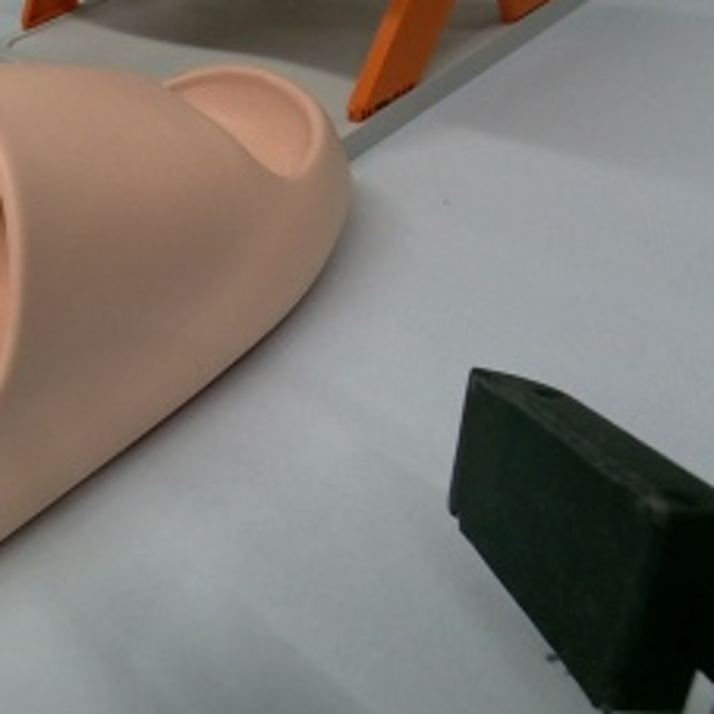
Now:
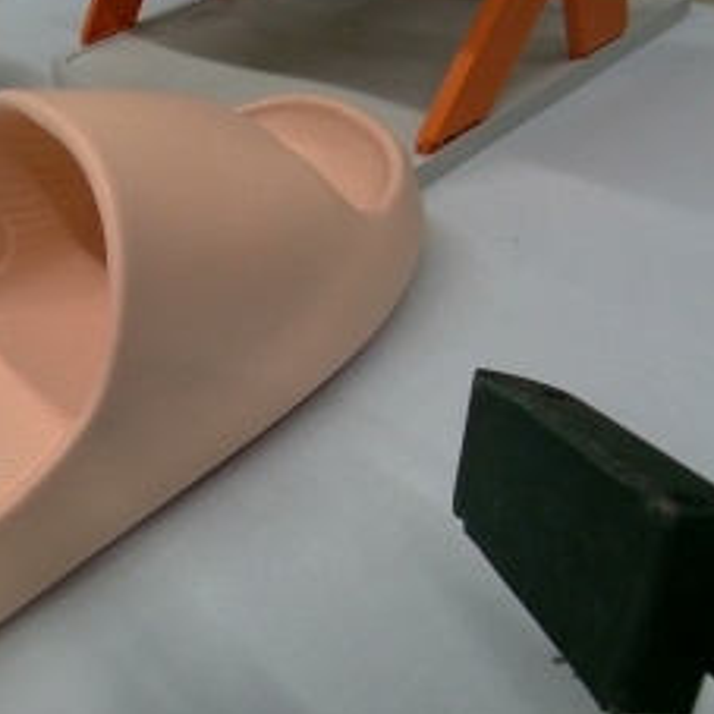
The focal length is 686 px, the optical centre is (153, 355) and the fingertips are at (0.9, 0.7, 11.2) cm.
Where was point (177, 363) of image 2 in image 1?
[87, 334]
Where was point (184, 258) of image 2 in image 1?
[89, 229]
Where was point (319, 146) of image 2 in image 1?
[243, 115]
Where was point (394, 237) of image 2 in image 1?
[317, 202]
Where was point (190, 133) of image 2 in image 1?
[98, 103]
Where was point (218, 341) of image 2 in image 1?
[130, 311]
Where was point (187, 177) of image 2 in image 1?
[91, 147]
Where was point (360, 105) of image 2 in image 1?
[287, 74]
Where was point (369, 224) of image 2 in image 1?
[289, 190]
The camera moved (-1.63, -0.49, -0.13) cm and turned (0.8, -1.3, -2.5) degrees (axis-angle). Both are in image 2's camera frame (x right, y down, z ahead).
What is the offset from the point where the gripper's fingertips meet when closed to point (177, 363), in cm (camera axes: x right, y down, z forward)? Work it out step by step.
Match in image 1: (87, 334)
Lens distortion: small
With the camera's turn undone = (87, 334) rotated by (-0.8, 1.3, 2.5) degrees = (103, 341)
Shift in x = 103 - 177 = -74 px
Pixels from centre = 103 - 153 = -50 px
Depth = (focal length * move right - pixels from centre * move ahead) / shift = (686 * (-1.63) - (-50) * (-0.13)) / (-74) = (-1118.18 - 6.5) / (-74) = -1124.68 / (-74) = 15.2 cm
Right of the camera = (x - centre x) * depth / focal length = (177 - 153) * 15.2 / 686 = 0.5 cm
Down from the camera = (y - centre y) * depth / focal length = (363 - 355) * 15.2 / 686 = 0.2 cm
Offset = (right, down, depth) - fingertips = (0.5, 0.2, 15.2) - (0.9, 0.7, 11.2) = (-0.4, -0.5, 4.0) cm
Between the fingers? no
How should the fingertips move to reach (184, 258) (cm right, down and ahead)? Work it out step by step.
Match in image 1: (89, 229)
Lens distortion: small
With the camera's turn undone = (89, 229) rotated by (-0.8, 1.3, 2.5) degrees = (110, 237)
Shift in x = 110 - 184 = -74 px
Pixels from centre = 110 - 153 = -43 px
Depth = (focal length * move right - pixels from centre * move ahead) / shift = (686 * (-1.63) - (-43) * (-0.13)) / (-74) = (-1118.18 - 5.59) / (-74) = -1123.77 / (-74) = 15.2 cm
Right of the camera = (x - centre x) * depth / focal length = (184 - 153) * 15.2 / 686 = 0.7 cm
Down from the camera = (y - centre y) * depth / focal length = (258 - 355) * 15.2 / 686 = -2.1 cm
Offset = (right, down, depth) - fingertips = (0.7, -2.1, 15.2) - (0.9, 0.7, 11.2) = (-0.2, -2.8, 4.0) cm
Between the fingers? no
